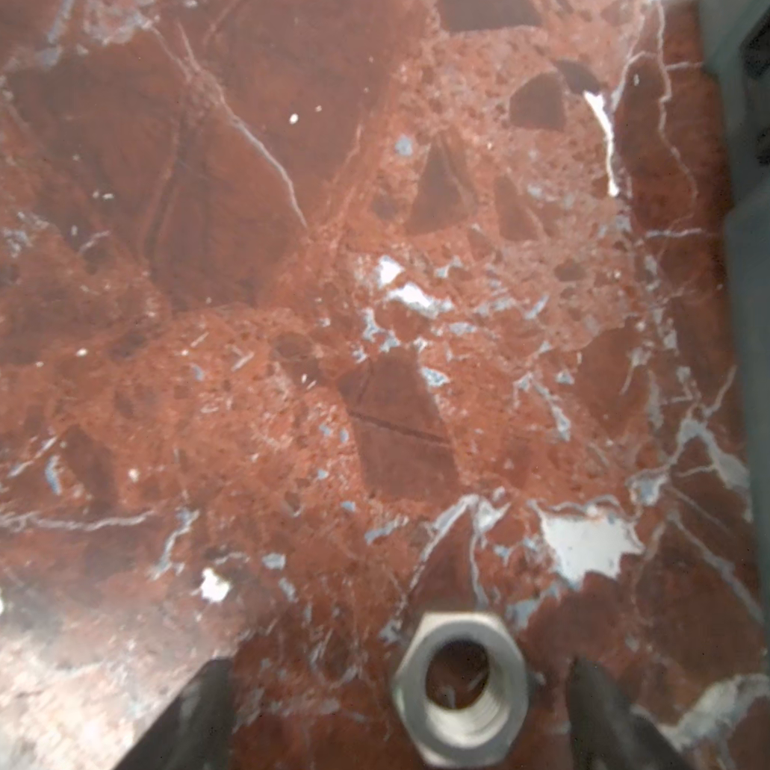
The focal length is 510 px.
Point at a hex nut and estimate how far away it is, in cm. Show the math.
Location: (460, 739)
Opposite edges: (391, 690), (529, 690)
Size in the image = 529 - 391 = 138 px
True size ≈ 2.5 cm
Depth = focal length · true size / size in the image = 510 · 2.5 / 138 = 9.2 cm
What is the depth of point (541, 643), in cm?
10.4
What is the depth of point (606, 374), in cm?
11.5
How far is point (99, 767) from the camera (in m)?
0.095
